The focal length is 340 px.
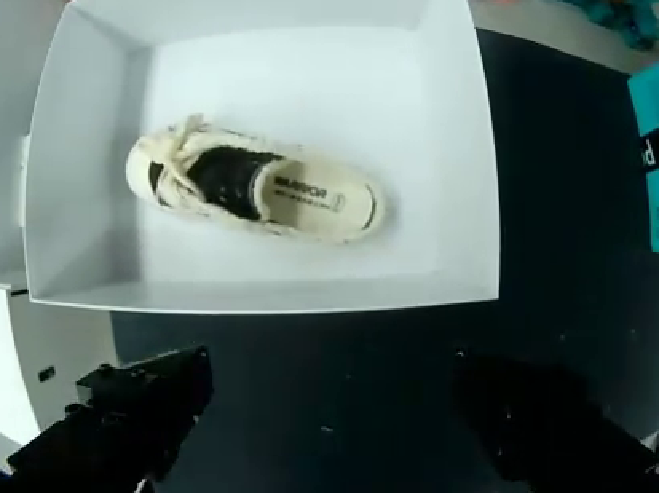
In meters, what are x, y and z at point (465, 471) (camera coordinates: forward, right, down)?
(0.358, 0.184, 0.308)

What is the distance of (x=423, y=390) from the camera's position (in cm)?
35.2

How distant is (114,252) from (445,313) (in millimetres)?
386

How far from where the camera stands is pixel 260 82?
33.6 centimetres

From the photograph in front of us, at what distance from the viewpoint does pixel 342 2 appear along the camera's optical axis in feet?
0.940

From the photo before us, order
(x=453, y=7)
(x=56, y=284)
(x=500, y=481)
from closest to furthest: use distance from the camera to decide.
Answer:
(x=453, y=7), (x=56, y=284), (x=500, y=481)

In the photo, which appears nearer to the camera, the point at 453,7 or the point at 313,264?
the point at 453,7

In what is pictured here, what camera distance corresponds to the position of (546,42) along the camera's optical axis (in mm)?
1072

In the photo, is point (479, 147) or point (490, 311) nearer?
point (479, 147)

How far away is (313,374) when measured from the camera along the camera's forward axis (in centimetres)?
35.0

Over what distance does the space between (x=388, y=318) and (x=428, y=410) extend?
0.427 ft

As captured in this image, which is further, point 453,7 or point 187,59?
point 187,59

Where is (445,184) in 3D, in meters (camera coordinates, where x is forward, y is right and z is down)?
(0.302, 0.110, -0.058)

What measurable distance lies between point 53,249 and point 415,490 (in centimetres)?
51.1

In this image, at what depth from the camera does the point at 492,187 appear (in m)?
0.205

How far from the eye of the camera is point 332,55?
1.099 feet

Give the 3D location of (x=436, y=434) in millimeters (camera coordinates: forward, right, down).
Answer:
(355, 131, 233)

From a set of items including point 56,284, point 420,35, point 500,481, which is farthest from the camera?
point 500,481

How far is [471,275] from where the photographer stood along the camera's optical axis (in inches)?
9.76

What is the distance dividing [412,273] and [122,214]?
336 millimetres

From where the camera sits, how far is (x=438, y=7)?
0.823ft

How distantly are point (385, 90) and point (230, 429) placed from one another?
0.432m

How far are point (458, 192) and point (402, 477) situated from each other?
1.177ft
